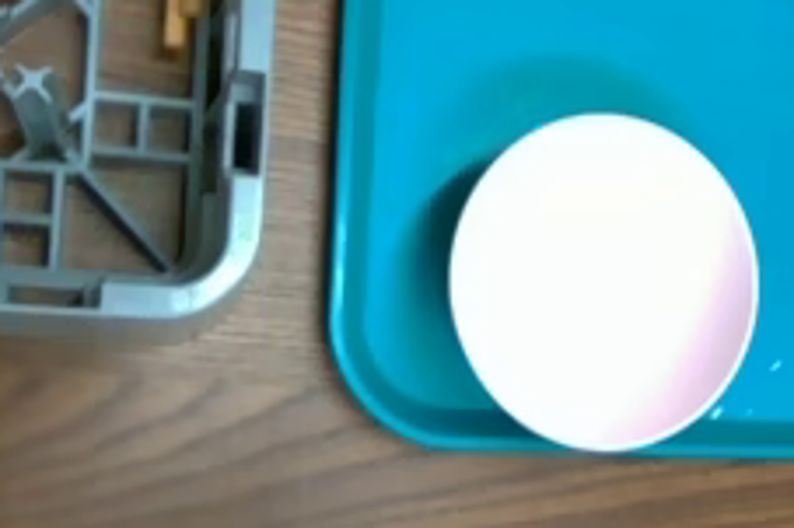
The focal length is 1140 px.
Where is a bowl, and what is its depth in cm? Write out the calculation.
Position in the image: (599, 253)
Endpoints: (603, 117), (603, 449)
Size in the image = 449 - 117 = 332 px
True size ≈ 12.1 cm
Distance from the camera = focal length · true size / size in the image = 1140 · 12.1 / 332 = 41.5 cm
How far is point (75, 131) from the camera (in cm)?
38.6
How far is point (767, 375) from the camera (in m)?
0.484
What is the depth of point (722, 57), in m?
0.482
